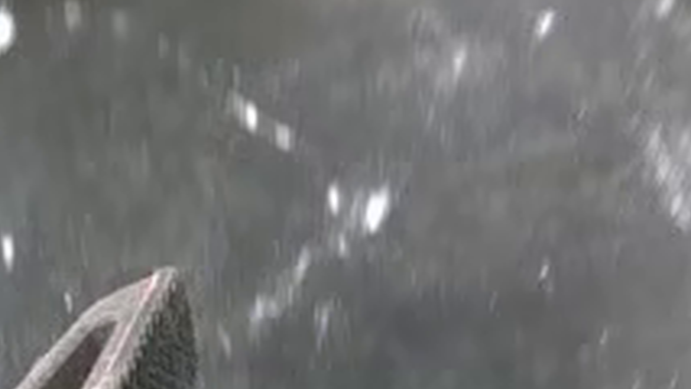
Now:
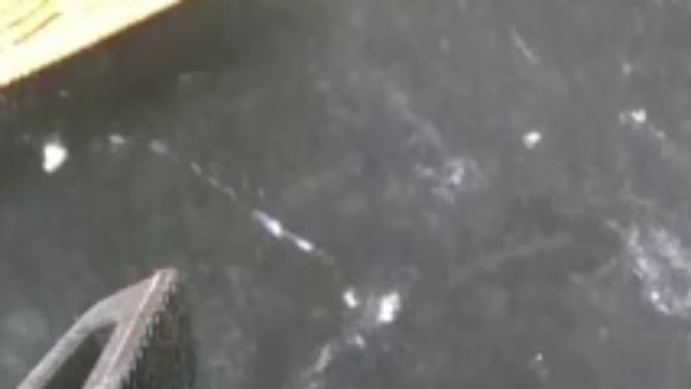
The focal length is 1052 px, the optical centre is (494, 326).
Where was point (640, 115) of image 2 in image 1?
[667, 0]
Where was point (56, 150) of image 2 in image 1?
[3, 21]
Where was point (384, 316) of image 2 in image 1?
[371, 218]
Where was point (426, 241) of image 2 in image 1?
[422, 135]
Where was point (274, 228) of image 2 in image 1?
[250, 116]
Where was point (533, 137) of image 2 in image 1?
[545, 22]
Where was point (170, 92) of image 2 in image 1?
out of view
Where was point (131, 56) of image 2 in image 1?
out of view
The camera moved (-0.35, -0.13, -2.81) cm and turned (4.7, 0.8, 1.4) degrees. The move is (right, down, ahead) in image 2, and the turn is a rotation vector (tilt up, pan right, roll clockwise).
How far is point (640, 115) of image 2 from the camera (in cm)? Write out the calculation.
Match in image 1: (667, 0)
Lens distortion: small
Without the rotation = (667, 0) rotated by (-4.7, -0.8, -1.4) degrees = (642, 89)
Shift in y = 89 - 115 = -26 px
Pixels from centre = 89 - 326 = -237 px
Depth = (focal length * move down - pixels from centre * move ahead) / shift = (1052 * (-0.13) - (-237) * (-2.81)) / (-26) = (-136.76 - 665.97) / (-26) = -802.73 / (-26) = 30.9 cm
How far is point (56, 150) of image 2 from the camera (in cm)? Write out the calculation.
Match in image 1: (3, 21)
Lens distortion: small
Without the rotation = (3, 21) rotated by (-4.7, -0.8, -1.4) degrees = (-11, 123)
Shift in x = -11 - 56 = -67 px
Pixels from centre = -11 - 494 = -505 px
Depth = (focal length * move right - pixels from centre * move ahead) / shift = (1052 * (-0.35) - (-505) * (-2.81)) / (-67) = (-368.2 - 1419.05) / (-67) = -1787.25 / (-67) = 26.7 cm
